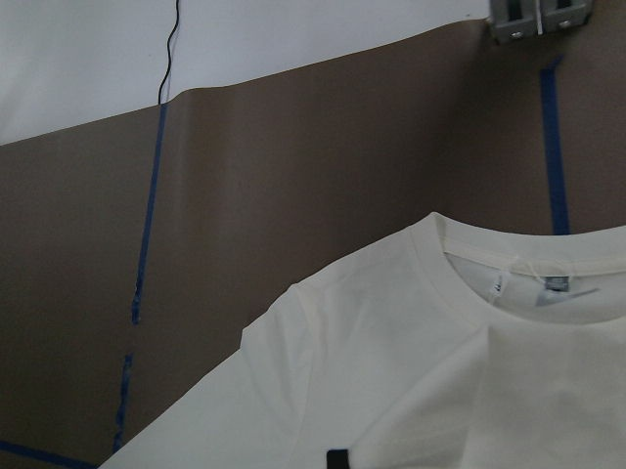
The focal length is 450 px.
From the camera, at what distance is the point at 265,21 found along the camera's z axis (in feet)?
2.004

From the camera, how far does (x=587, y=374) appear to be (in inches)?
11.04

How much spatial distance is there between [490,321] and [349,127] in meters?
0.203

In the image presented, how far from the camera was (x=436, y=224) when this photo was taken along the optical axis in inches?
13.67

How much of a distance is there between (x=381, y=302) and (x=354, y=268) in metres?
0.037

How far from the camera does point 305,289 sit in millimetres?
384

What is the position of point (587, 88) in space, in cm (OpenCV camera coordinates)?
(19.5, -10.4, 32.3)

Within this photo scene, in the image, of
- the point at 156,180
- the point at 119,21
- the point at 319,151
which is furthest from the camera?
the point at 119,21

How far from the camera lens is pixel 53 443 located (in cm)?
47.3

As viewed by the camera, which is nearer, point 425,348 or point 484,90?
point 425,348

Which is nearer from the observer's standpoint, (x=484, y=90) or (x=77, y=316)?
(x=484, y=90)

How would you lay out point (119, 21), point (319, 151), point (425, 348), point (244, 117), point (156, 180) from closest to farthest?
1. point (425, 348)
2. point (319, 151)
3. point (244, 117)
4. point (156, 180)
5. point (119, 21)

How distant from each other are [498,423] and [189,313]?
282 mm

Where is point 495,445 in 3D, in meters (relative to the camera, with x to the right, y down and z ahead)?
(0.114, 0.133, 0.283)

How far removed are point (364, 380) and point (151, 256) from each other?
26.4 centimetres

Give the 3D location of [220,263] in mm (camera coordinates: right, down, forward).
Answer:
(-90, 29, 433)

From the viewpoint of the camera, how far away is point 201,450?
0.388 metres

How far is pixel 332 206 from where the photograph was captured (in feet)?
1.291

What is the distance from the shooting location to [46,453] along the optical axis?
0.474 metres

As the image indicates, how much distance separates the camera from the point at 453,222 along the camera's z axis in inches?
13.48

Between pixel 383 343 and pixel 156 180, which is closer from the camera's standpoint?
pixel 383 343

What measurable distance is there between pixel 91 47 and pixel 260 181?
0.571 metres

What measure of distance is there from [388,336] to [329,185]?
141 millimetres
